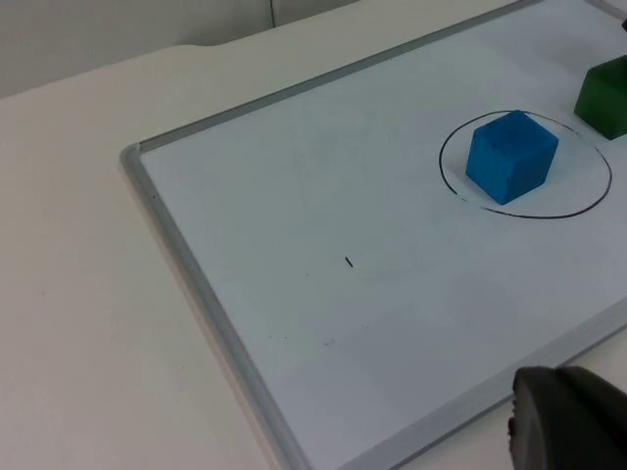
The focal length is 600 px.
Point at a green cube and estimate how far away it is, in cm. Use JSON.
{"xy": [607, 92], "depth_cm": 54.9}
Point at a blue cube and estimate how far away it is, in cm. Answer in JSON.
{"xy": [511, 157], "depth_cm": 48.2}
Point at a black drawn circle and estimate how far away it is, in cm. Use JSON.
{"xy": [529, 212], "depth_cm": 51.1}
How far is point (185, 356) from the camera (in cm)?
43.9
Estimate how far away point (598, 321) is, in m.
0.44
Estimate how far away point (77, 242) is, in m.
0.52
